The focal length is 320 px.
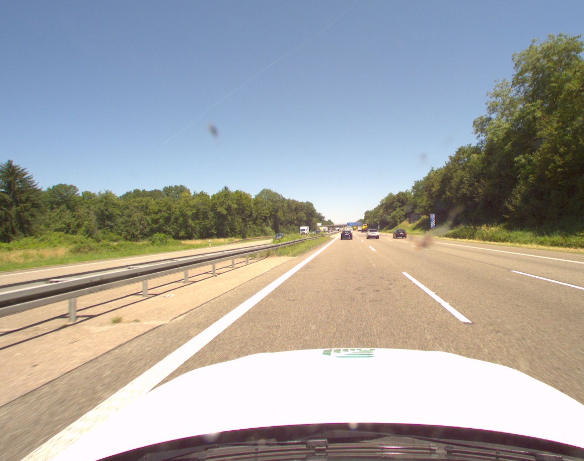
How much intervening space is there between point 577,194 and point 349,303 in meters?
27.6

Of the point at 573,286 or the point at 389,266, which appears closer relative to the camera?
the point at 573,286

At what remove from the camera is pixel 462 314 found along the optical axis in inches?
206

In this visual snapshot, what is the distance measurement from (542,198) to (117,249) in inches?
2160

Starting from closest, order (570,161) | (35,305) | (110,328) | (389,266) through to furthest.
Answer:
(35,305) → (110,328) → (389,266) → (570,161)

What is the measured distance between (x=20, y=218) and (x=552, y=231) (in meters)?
79.1

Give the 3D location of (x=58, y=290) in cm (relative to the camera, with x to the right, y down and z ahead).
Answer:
(-361, 93, 588)

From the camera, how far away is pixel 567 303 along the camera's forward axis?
17.9 ft

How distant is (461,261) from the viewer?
13.4m

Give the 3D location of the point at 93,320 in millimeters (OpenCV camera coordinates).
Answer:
(-3412, 1573, 6466)

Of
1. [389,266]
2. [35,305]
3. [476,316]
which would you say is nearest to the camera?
[476,316]

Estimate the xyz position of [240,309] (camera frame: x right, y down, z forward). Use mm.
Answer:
(-911, 1496, 6535)

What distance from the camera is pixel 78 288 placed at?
6.26m

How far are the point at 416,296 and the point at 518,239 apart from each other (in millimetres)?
25080

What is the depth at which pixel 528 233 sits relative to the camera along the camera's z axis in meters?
25.2

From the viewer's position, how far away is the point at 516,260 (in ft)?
41.9

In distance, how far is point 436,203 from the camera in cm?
6380

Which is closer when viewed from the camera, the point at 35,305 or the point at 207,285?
the point at 35,305

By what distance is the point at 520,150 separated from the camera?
30.8m

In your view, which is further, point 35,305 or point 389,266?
point 389,266

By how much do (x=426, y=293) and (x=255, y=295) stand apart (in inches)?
156

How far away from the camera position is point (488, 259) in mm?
13839

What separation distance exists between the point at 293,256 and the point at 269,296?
11.7m
